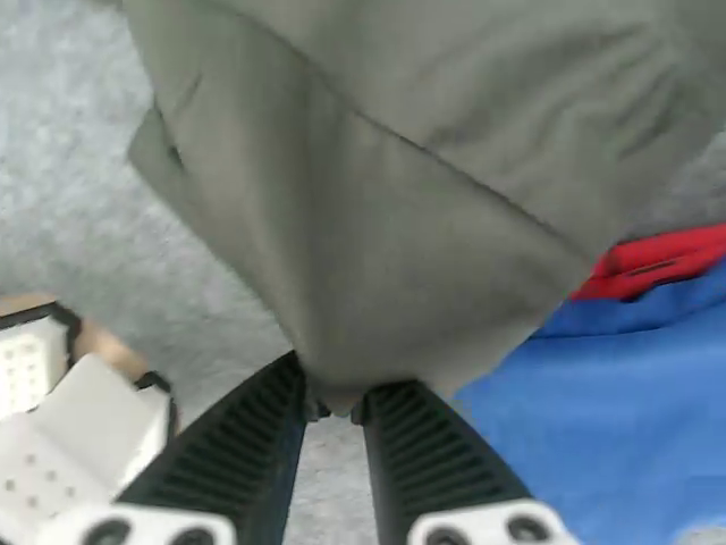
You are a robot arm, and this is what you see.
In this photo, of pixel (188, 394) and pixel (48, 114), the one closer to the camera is pixel (48, 114).
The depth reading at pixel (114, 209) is 0.209 metres.
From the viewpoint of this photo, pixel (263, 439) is 0.097 metres away.
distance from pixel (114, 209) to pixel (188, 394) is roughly 0.094 metres
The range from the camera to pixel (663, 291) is 0.187 metres.
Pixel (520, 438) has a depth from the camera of 0.211 metres.
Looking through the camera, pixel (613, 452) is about 0.210 metres away.
